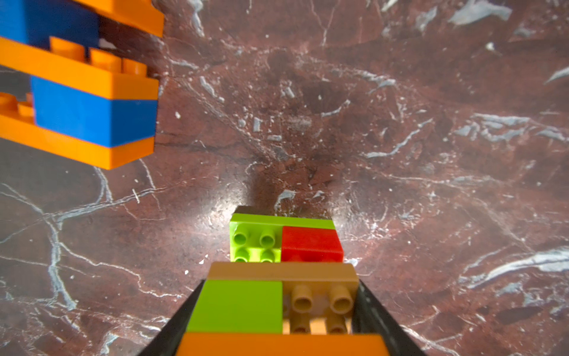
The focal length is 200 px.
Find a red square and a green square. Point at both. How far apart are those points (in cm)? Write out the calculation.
Red square: at (309, 245), depth ≈ 10.6 cm
Green square: at (255, 231), depth ≈ 11.9 cm
Gap across the image ≈ 3.0 cm
Depth gap = 11.9 − 10.6 = 1.3 cm
Distance = √(gap across the image² + depth gap²) = √(3.0² + 1.3²) = 3.3 cm
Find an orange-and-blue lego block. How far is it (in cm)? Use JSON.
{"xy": [46, 24], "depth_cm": 7.7}
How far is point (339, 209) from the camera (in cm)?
12.4
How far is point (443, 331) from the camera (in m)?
0.15
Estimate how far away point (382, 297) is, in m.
0.14
